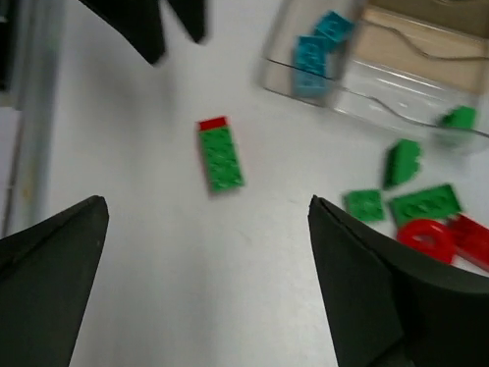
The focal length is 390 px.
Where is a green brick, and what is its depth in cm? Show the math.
Pixel: (218, 153)
Endpoints: (212, 129), (228, 188)
Apparent span = sqrt((228 - 212)**2 + (188 - 129)**2) = 61 px
Physical span ~ 6.4 cm
Depth = focal length * physical span / apparent span = 390 * 6.4 / 61 = 40.9 cm
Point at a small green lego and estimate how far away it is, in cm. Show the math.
Pixel: (402, 163)
Endpoints: (385, 163), (419, 167)
Apparent span = sqrt((419 - 385)**2 + (167 - 163)**2) = 34 px
Physical span ~ 3.3 cm
Depth = focal length * physical span / apparent span = 390 * 3.3 / 34 = 37.9 cm
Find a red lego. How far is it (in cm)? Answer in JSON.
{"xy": [480, 245], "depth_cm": 35.3}
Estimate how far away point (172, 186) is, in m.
0.402
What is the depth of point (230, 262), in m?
0.377
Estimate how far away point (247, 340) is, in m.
0.354
